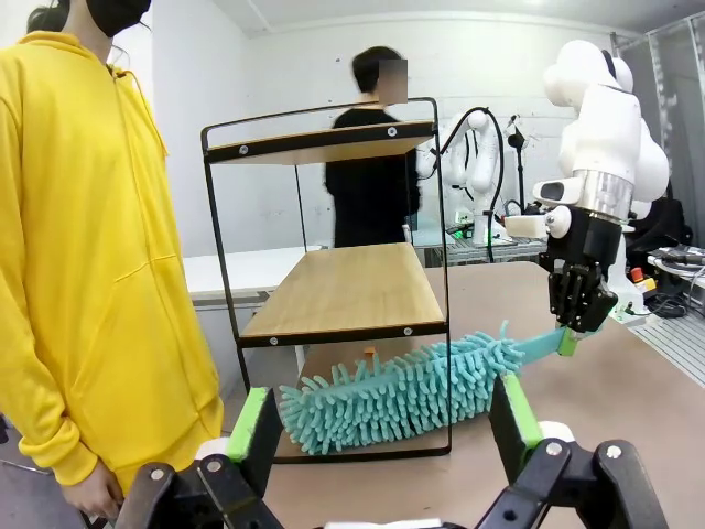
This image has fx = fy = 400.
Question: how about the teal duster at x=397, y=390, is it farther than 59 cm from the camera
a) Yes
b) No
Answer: b)

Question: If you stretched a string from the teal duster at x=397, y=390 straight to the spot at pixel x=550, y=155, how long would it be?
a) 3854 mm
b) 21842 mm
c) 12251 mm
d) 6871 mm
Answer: a)

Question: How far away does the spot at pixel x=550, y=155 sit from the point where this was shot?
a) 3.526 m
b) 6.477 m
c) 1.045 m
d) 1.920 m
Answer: a)

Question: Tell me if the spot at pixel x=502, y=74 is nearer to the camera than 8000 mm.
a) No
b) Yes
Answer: b)

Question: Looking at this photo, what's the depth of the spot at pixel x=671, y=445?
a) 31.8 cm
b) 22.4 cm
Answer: a)

